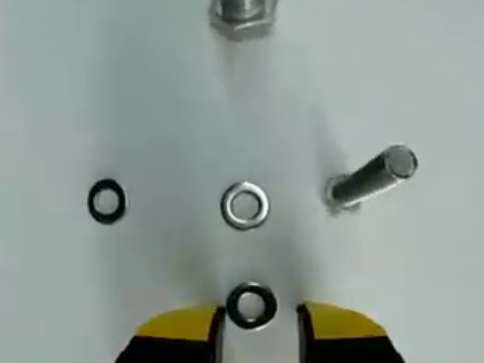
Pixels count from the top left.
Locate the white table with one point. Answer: (x=476, y=16)
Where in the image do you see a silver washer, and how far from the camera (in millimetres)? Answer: (x=245, y=205), 135 mm
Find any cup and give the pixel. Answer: not visible
